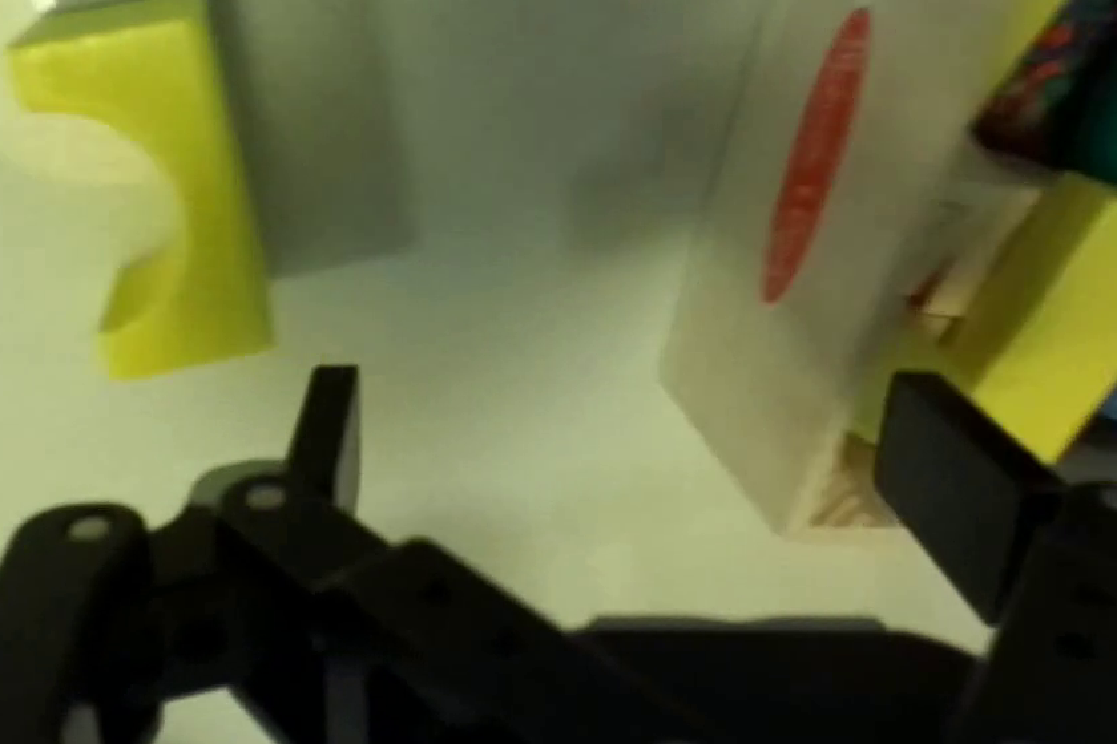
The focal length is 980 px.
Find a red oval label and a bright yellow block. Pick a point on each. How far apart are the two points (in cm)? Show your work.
Red oval label: at (833, 105), depth ≈ 17.3 cm
Bright yellow block: at (1104, 262), depth ≈ 17.6 cm
Gap in the image plane ≈ 5.7 cm
Depth gap = 17.6 - 17.3 = 0.3 cm
Total distance = sqrt(gap in the image plane^2 + depth gap^2) = sqrt(5.7^2 + 0.3^2) = 5.7 cm
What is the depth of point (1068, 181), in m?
0.18
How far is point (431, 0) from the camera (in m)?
0.18
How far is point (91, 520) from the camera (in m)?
0.11
